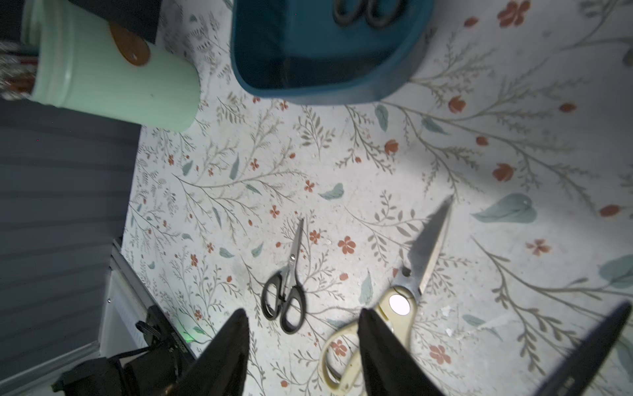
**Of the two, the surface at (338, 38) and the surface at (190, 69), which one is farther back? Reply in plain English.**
Farther: the surface at (190, 69)

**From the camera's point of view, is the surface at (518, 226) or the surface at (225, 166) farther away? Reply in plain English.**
I'd go with the surface at (225, 166).

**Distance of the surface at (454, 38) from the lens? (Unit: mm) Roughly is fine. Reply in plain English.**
About 168mm from the camera.

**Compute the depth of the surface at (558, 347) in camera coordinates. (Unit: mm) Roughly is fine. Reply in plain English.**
The depth is 141mm.

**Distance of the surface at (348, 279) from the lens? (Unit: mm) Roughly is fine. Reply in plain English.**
I'd estimate 213mm.

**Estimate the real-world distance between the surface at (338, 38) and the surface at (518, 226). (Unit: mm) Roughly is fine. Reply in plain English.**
Approximately 205mm.

